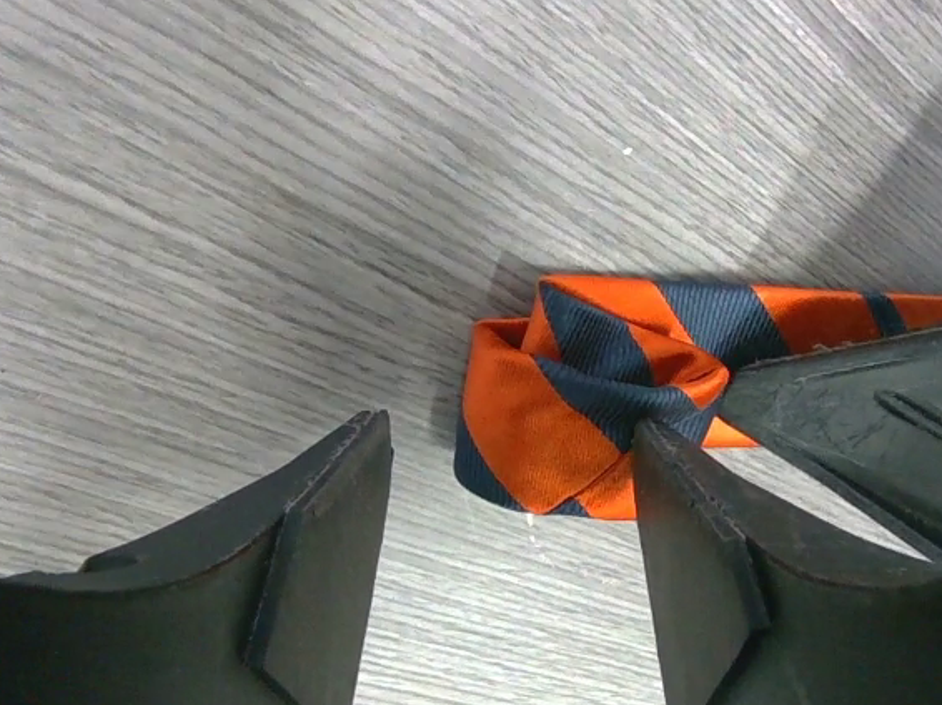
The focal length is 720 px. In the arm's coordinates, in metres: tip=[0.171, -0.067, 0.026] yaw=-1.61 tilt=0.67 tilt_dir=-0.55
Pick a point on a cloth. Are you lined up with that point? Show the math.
Cloth: at (626, 351)
Going straight down, the gripper lands at: (508, 434)
Offset right in the picture ≈ 0.025 m
Offset up in the picture ≈ 0.016 m
Picture right, in the arm's axes = (cos(yaw), sin(yaw)) = (cos(-1.61), sin(-1.61)) = (-0.039, -0.999)
Picture up, in the arm's axes = (-sin(yaw), cos(yaw)) = (0.999, -0.039)
Move = offset right · picture right + offset up · picture up = 0.025 · (-0.039, -0.999) + 0.016 · (0.999, -0.039) = (0.015, -0.026) m
Goal = tip + move = (0.171, -0.067) + (0.015, -0.026) = (0.186, -0.093) m
Length of the move = √(0.015² + (-0.026)²) = 0.030 m
Lined up (within 0.02 m)? 0.030 ≥ 0.02, so no
